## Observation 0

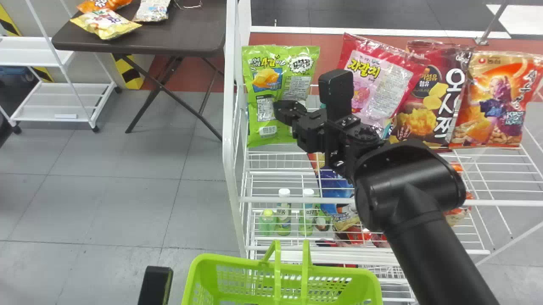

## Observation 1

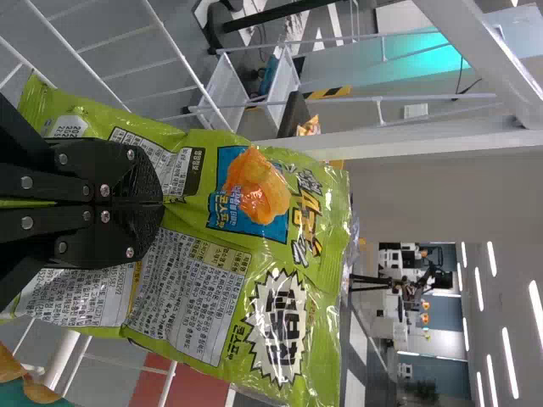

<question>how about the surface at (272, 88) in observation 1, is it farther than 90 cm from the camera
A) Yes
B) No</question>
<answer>A</answer>
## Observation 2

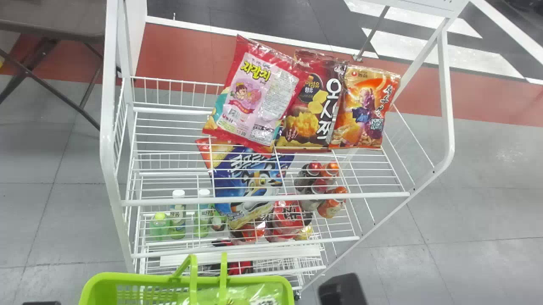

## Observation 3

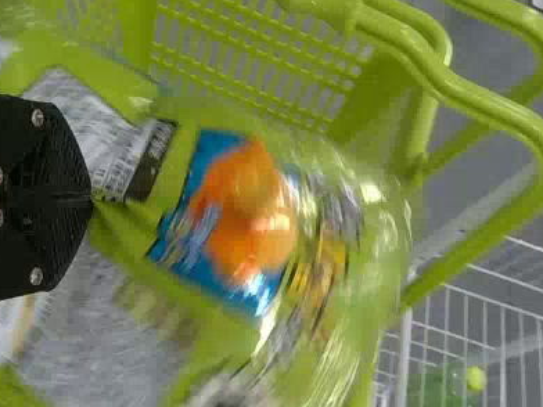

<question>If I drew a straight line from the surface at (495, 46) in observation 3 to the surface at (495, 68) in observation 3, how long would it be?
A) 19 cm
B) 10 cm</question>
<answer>B</answer>
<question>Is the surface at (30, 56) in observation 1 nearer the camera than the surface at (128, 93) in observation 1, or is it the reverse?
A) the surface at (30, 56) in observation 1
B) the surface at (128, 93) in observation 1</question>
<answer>A</answer>
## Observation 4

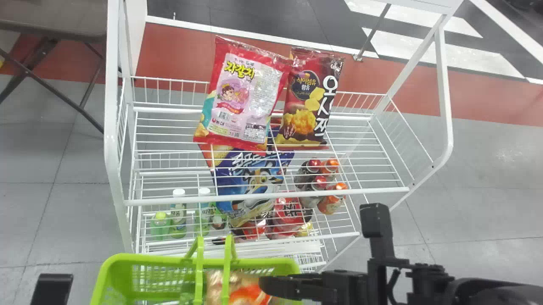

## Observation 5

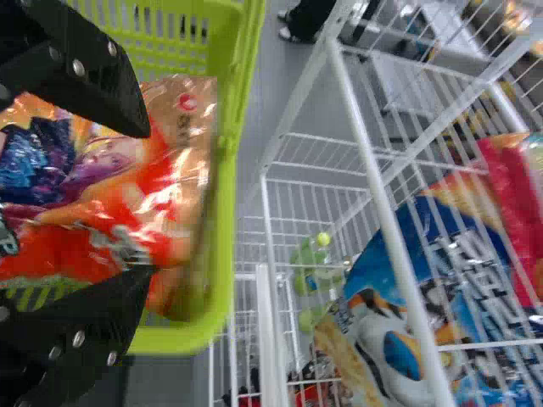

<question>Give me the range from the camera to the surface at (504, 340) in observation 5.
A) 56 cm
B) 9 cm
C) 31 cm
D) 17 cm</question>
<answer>C</answer>
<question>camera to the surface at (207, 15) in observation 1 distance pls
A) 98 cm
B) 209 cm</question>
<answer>B</answer>
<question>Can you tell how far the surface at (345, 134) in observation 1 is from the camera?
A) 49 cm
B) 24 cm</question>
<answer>B</answer>
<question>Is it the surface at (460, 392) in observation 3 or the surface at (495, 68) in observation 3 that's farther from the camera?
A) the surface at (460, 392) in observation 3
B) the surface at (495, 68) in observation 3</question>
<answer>B</answer>
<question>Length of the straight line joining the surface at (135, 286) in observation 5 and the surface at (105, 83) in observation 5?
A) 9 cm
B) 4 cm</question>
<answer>A</answer>
